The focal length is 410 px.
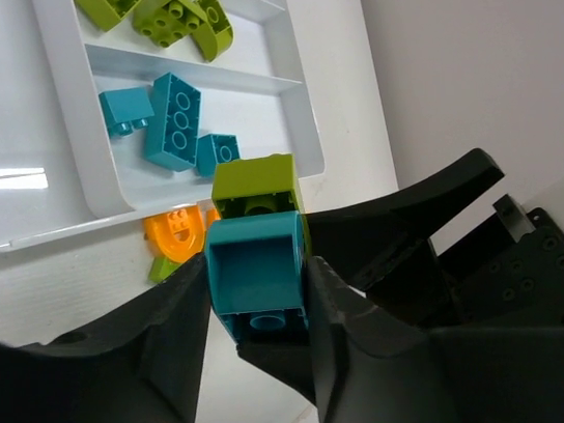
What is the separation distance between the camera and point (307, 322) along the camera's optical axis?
14.0cm

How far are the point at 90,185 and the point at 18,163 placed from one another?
0.126 feet

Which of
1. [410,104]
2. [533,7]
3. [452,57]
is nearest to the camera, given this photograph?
[533,7]

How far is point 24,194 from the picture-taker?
222 millimetres

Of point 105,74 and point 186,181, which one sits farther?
point 186,181

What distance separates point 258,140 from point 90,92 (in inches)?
7.91

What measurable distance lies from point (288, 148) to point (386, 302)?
0.879 ft

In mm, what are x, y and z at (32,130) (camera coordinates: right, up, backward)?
(-143, 47, -231)

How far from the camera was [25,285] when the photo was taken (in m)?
0.216

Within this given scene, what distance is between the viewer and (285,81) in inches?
16.40

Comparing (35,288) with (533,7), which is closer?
(35,288)

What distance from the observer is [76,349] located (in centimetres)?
6.1

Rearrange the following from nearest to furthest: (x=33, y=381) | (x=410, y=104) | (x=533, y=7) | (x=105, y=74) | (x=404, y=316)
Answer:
(x=33, y=381)
(x=404, y=316)
(x=105, y=74)
(x=533, y=7)
(x=410, y=104)

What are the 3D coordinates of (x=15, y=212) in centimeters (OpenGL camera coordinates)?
(-14.4, 0.0, -21.7)

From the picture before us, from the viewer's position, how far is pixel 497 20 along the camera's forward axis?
26.53 inches

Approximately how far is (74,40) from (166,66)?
77 millimetres

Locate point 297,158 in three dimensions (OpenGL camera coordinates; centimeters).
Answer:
(1.7, 6.0, -45.7)

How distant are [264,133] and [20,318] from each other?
278 mm

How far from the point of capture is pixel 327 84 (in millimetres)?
569

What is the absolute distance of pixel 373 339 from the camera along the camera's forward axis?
0.072 metres

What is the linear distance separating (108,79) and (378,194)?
479mm

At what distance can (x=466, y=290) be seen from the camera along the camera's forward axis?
7.05 inches

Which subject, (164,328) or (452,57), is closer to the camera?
(164,328)
